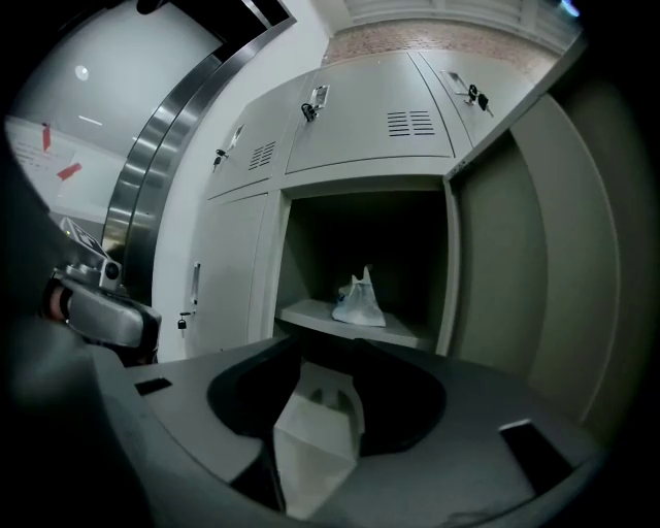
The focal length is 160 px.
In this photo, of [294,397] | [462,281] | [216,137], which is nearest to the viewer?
[462,281]

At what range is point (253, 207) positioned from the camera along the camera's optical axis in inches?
10.51

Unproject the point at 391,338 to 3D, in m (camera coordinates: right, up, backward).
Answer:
(0.092, -0.111, -0.203)

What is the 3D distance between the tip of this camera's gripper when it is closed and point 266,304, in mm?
162

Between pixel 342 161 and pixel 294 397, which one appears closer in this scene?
pixel 342 161

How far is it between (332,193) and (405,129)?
0.150 m

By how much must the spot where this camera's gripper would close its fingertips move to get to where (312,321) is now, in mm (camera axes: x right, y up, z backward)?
(-19, -46, -146)

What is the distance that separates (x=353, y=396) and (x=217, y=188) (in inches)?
25.35

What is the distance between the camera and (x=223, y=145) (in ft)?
1.291

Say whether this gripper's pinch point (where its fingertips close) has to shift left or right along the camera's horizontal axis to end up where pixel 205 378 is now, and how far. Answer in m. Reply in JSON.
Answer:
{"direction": "left", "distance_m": 0.032}

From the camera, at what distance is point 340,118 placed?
0.713 feet

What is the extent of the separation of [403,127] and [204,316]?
0.536 m

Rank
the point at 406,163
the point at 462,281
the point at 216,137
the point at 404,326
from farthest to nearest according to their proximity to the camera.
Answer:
1. the point at 216,137
2. the point at 404,326
3. the point at 406,163
4. the point at 462,281

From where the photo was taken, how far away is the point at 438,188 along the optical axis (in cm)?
16.8

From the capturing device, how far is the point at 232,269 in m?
0.270

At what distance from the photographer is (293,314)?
270mm

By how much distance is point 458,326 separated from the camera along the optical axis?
12.8 cm

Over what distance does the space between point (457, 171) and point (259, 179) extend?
32.0cm

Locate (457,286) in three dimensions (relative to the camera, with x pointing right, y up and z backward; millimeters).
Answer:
(134, -25, -133)

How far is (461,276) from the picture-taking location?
0.435ft

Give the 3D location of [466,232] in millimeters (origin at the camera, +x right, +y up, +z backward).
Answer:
(147, 32, -131)

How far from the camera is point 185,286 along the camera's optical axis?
365 mm

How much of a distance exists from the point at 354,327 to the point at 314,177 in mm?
240

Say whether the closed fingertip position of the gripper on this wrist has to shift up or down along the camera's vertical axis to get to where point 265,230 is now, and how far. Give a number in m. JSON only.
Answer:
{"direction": "up", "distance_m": 0.107}

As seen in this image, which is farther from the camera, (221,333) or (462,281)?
(221,333)

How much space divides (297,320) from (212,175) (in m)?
0.487
